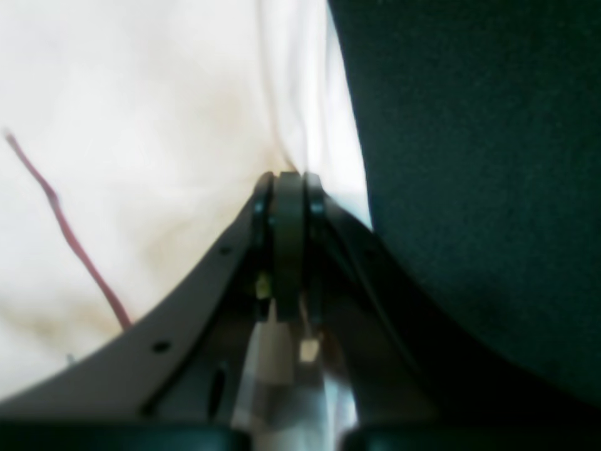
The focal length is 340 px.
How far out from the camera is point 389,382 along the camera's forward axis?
0.061m

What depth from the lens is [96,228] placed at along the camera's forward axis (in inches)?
4.96

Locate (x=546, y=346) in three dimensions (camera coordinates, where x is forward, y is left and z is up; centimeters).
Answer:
(12.7, -9.1, -4.5)

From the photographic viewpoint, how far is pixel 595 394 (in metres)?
0.131

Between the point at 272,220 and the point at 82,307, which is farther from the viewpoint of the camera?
the point at 82,307

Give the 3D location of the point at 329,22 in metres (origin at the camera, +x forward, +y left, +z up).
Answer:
(0.109, -0.009, 0.064)

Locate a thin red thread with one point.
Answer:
(66, 232)

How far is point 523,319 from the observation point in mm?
125

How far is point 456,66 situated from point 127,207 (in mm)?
123

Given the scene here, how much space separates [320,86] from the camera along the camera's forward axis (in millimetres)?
108

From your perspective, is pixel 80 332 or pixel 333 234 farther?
pixel 80 332

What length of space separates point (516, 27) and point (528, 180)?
49 millimetres

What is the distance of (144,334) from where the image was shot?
6.0 cm

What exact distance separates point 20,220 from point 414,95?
0.489 feet

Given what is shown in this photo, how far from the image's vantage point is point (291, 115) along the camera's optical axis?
11.2cm

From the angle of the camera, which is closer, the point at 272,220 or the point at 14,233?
the point at 272,220

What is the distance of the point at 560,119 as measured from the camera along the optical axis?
0.371 ft

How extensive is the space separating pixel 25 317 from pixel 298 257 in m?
0.117
